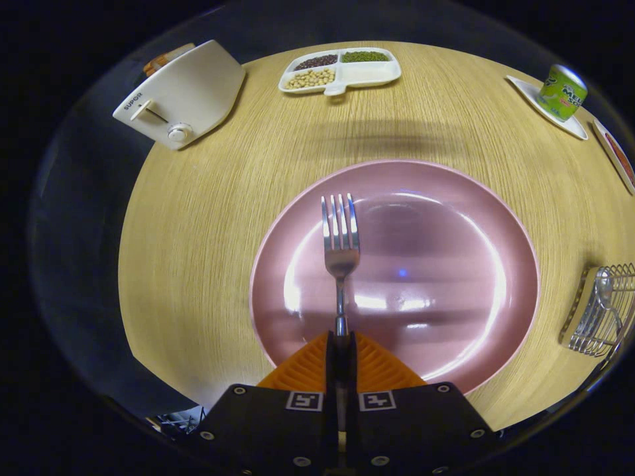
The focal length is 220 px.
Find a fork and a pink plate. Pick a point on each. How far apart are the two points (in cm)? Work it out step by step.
Fork: pixel (341, 240), depth ≈ 14.7 cm
Pink plate: pixel (444, 280), depth ≈ 14.2 cm
Difference across the image ≈ 8.1 cm
Depth difference = 14.7 − 14.2 = 0.5 cm
Distance = √(difference across the image² + depth difference²) = √(8.1² + 0.5²) = 8.1 cm
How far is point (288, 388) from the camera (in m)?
0.073
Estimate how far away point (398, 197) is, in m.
0.153
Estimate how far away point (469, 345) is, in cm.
12.9
